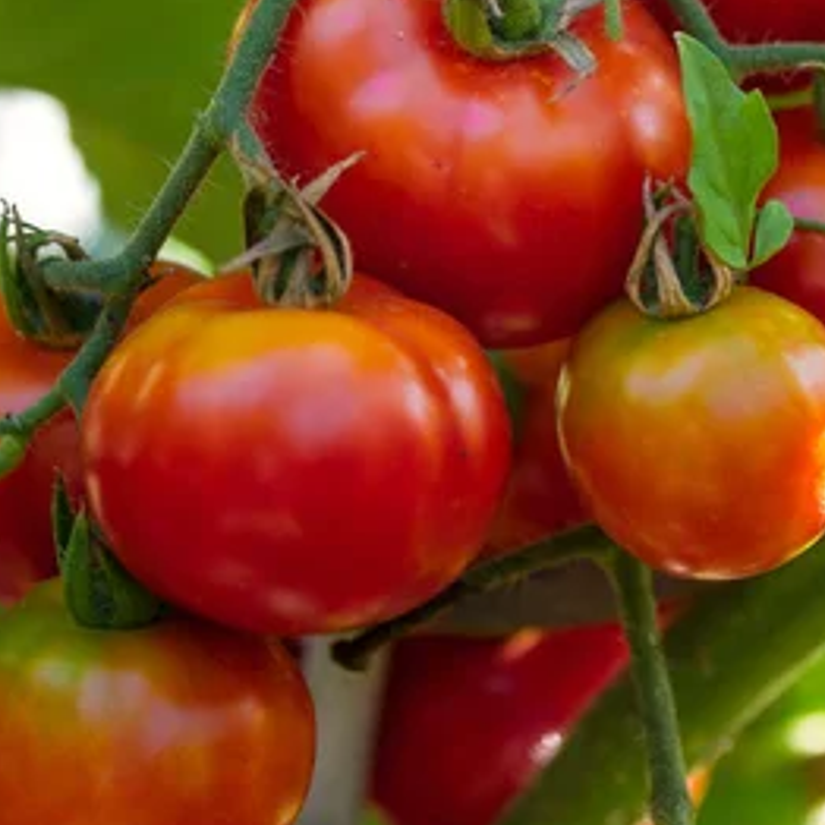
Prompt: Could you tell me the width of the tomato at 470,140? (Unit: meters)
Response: 0.063 m

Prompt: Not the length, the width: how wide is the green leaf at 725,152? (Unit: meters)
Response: 0.013 m

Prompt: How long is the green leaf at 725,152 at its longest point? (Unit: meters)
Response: 0.034 m

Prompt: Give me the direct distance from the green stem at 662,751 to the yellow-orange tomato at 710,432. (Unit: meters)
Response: 0.074 m

